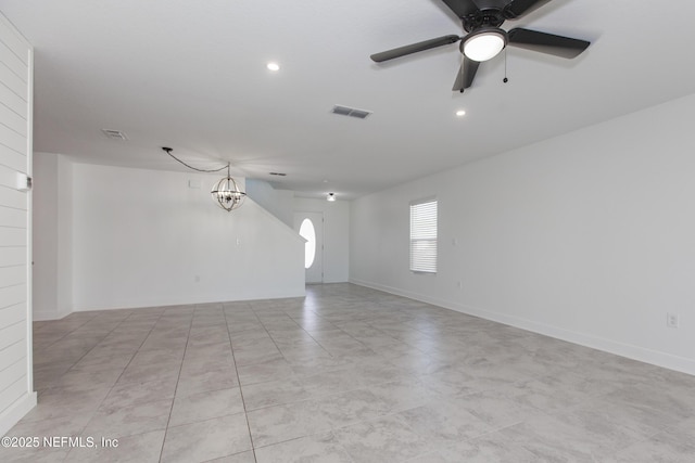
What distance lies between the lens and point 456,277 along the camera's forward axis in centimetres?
582

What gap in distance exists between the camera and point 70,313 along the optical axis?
5508 millimetres

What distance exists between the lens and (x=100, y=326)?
4.67m

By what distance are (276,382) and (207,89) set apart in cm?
269

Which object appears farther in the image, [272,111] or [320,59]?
[272,111]

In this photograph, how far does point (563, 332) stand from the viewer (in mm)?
4094

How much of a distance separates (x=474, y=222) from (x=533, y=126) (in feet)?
6.44

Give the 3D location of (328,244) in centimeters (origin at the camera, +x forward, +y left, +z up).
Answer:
(974, 57, -39)

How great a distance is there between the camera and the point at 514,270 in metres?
4.77

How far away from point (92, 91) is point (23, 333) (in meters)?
2.16

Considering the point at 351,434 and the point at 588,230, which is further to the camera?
the point at 588,230

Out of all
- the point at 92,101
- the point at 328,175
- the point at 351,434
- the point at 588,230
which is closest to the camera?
the point at 351,434

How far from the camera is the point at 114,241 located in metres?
5.98

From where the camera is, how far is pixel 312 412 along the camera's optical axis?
231 centimetres

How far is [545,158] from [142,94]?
478 cm

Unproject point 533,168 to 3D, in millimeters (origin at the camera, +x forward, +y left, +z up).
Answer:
(4512, -2582, 873)

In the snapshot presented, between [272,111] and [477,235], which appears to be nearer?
[272,111]

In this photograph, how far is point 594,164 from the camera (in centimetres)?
383

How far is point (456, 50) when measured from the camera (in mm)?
2361

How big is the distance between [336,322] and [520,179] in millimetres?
3422

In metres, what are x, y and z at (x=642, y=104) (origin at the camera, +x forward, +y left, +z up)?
(3.30, -2.99, 1.29)

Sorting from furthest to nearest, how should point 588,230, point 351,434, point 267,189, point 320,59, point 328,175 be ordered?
point 267,189
point 328,175
point 588,230
point 320,59
point 351,434

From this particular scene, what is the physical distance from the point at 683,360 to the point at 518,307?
1.76 m
